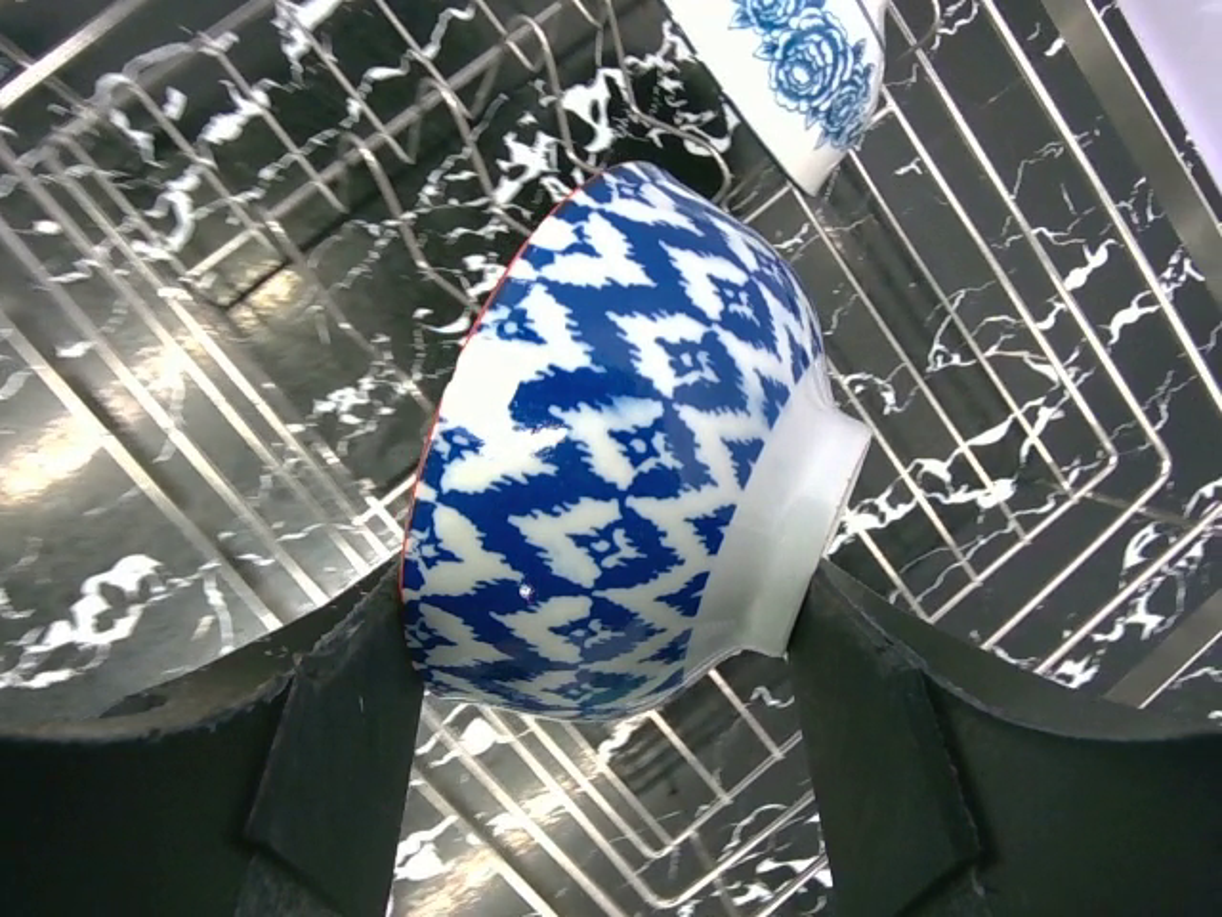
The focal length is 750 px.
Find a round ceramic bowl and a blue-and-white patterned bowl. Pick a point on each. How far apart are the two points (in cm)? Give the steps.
Round ceramic bowl: pixel (795, 65), depth ≈ 20.6 cm
Blue-and-white patterned bowl: pixel (642, 459), depth ≈ 10.8 cm
Gap in the image plane ≈ 11.9 cm
Depth gap = 20.6 - 10.8 = 9.8 cm
Total distance = sqrt(gap in the image plane^2 + depth gap^2) = sqrt(11.9^2 + 9.8^2) = 15.4 cm
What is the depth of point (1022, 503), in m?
0.365
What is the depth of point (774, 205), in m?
0.332
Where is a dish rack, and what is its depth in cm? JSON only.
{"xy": [201, 276], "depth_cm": 29.6}
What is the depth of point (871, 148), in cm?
33.7
